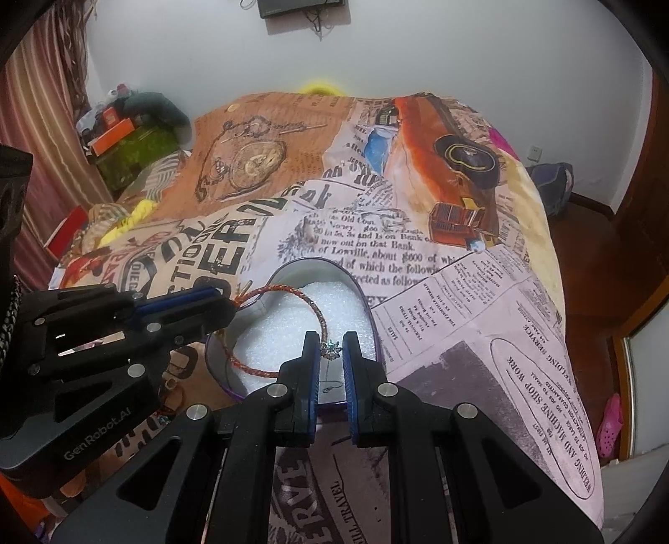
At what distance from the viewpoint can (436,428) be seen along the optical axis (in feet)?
0.203

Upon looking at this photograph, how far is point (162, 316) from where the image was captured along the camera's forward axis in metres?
0.102

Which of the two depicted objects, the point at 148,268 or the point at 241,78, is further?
the point at 241,78

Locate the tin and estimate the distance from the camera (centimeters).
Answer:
(292,268), 16.4 centimeters

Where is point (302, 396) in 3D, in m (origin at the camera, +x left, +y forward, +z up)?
(0.007, 0.077, -0.038)

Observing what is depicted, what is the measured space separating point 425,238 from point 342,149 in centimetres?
27.4

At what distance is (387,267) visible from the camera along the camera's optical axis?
18.8cm

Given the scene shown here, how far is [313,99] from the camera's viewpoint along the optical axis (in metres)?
0.577

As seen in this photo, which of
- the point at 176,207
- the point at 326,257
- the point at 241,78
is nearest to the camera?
the point at 326,257

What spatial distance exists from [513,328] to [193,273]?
0.256 m

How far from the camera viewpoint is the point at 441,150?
0.434 metres

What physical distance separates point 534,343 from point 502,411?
0.055 m

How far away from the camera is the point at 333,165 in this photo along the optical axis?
14.28 inches

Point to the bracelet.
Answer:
(287, 288)

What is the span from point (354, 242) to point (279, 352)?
4.26 inches

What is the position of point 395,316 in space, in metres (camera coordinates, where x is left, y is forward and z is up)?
(-0.046, 0.165, -0.026)

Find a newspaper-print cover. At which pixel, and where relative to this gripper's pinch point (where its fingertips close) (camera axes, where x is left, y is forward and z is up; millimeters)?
(418, 293), offset (-63, 42, 25)

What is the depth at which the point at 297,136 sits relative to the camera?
44.8cm

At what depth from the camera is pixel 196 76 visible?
1004 mm

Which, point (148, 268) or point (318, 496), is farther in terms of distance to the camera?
point (148, 268)
